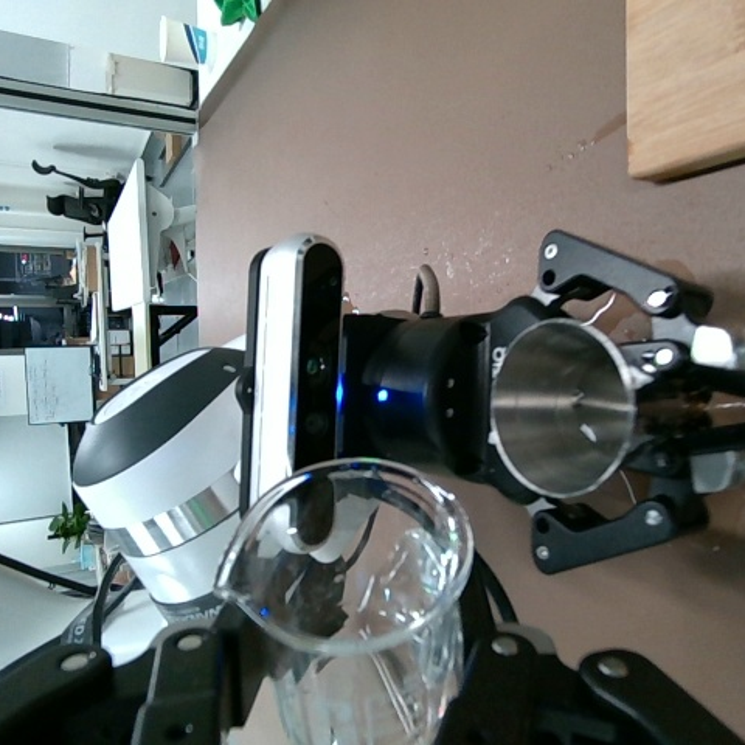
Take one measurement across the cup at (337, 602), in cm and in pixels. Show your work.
True size ≈ 4.8 cm
Endpoints: (236, 602), (457, 602)
Size in pixels = 457 − 236 = 221 px
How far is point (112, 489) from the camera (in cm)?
24.9
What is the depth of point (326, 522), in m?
0.15
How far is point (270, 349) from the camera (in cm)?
20.5
